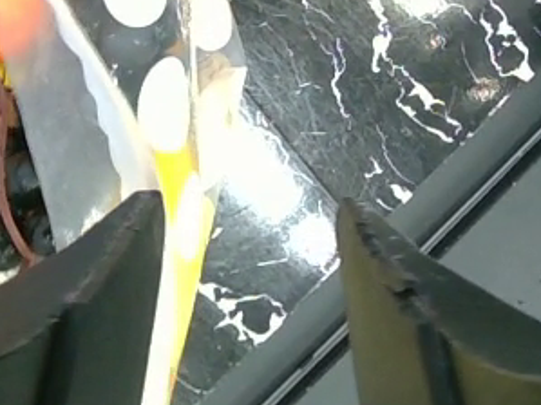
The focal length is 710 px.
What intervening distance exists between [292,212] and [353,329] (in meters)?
0.250

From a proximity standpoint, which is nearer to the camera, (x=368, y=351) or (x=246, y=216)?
(x=368, y=351)

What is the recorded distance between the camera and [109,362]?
0.106 meters

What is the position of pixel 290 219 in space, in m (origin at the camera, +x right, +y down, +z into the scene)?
(0.011, 0.009, 0.387)

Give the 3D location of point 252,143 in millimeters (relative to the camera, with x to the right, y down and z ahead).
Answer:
(-10, -31, 372)

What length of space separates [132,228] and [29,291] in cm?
3.1

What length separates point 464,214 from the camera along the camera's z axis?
1.379ft

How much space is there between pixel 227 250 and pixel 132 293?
25.8 centimetres

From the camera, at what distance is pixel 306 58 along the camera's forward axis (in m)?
0.371

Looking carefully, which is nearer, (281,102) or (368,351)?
(368,351)

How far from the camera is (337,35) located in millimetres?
374

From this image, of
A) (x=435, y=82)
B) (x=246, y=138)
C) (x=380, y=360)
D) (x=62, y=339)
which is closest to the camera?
(x=62, y=339)

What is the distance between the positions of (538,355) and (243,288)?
320 millimetres

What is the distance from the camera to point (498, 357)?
7.0cm

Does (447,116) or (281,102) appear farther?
(447,116)

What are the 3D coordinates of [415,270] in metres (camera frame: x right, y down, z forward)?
(0.020, 0.009, 0.102)

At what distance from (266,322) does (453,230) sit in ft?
0.401

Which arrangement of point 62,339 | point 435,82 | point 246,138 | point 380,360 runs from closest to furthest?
point 62,339 → point 380,360 → point 246,138 → point 435,82

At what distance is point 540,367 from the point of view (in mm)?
65

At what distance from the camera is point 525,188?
42.9 cm

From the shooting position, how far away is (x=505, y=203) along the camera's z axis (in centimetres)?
42.6

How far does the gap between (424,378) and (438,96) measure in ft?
1.112

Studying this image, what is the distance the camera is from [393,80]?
1.277 ft
